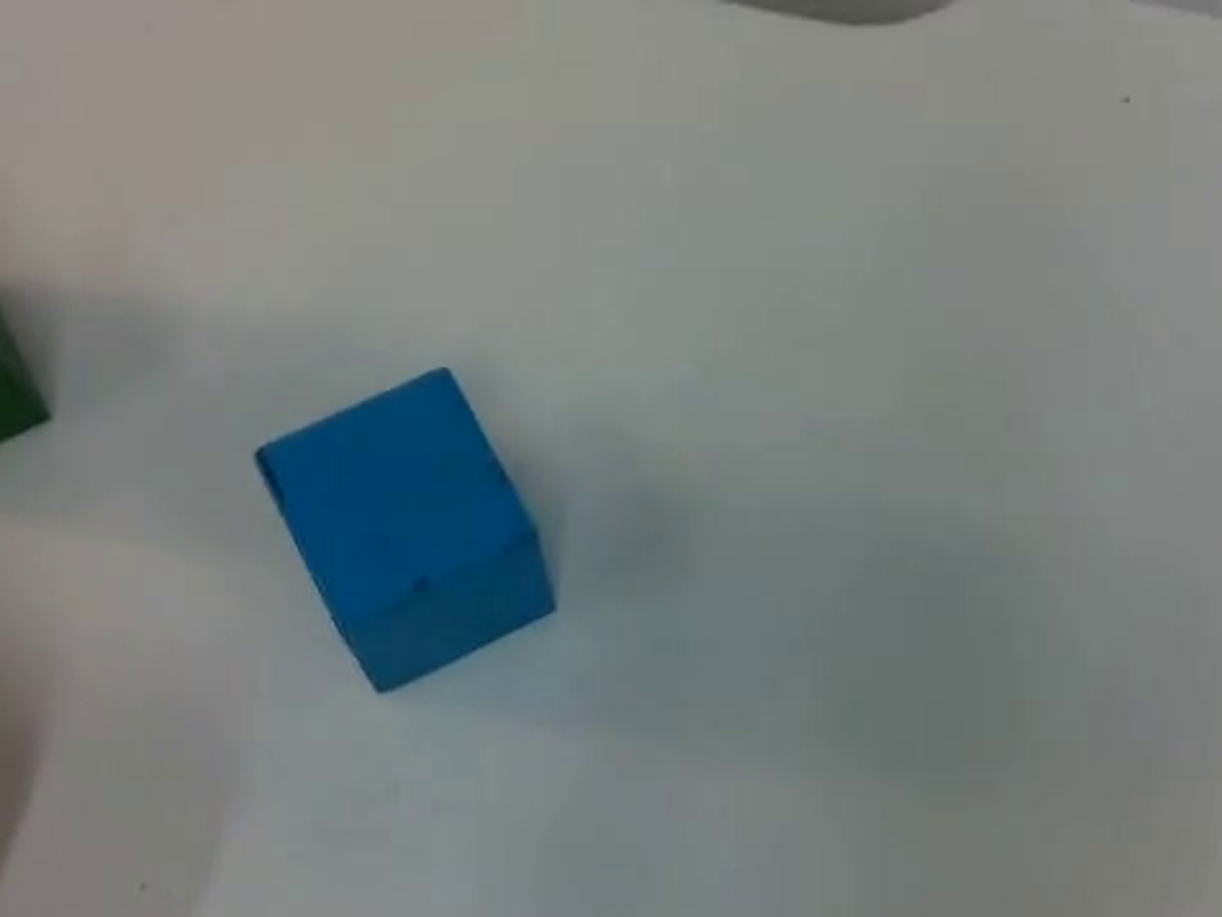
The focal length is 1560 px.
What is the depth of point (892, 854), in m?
0.378
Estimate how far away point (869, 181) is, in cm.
43.9
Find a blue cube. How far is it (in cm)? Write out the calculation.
Pixel: (414, 532)
Edges: (352, 409), (471, 648)
Apparent span = √((471 − 352)² + (648 − 409)²) = 267 px
Physical span ≈ 6.4 cm
Depth = focal length × physical span / apparent span = 1560 × 6.4 / 267 = 37.4 cm
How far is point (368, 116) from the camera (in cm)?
44.2
